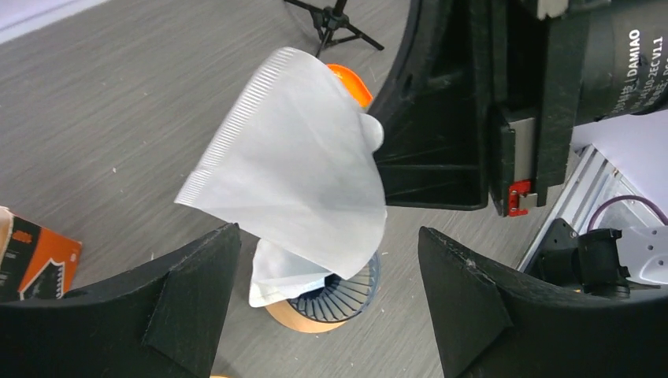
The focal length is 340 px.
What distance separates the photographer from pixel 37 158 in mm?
388

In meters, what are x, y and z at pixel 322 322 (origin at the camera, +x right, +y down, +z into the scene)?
(-0.009, 0.111, 0.288)

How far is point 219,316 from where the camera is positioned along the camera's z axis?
124mm

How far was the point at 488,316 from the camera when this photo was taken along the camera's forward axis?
0.274 feet

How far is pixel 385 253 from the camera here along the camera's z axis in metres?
0.48

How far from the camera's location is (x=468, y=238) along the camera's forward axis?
0.53 meters

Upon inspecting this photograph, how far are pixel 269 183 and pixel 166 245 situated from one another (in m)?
0.30

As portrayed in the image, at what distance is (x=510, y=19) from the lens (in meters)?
0.10

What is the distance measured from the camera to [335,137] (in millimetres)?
147

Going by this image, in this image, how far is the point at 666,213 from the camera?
2.194 feet

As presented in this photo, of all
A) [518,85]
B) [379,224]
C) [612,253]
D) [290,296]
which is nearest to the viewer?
[518,85]

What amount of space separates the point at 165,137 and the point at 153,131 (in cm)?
1.7

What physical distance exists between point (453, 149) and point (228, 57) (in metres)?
0.45

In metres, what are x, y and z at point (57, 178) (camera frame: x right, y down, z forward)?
(-0.318, -0.015, 0.388)

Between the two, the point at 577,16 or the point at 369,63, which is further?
the point at 369,63

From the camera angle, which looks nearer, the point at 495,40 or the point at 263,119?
the point at 495,40

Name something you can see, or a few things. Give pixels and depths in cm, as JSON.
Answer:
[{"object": "coffee filter", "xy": [299, 173], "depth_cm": 15.9}]

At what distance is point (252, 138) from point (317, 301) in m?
0.22
